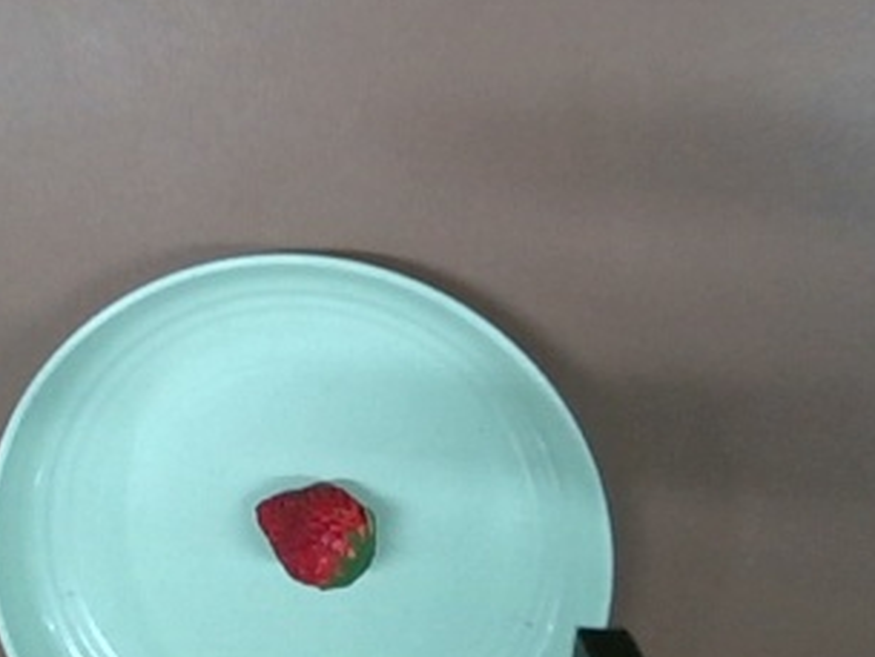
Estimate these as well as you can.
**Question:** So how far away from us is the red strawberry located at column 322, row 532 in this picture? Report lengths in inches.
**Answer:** Roughly 13.4 in.

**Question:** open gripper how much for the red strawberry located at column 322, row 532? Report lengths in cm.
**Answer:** I'd put it at 3.1 cm.

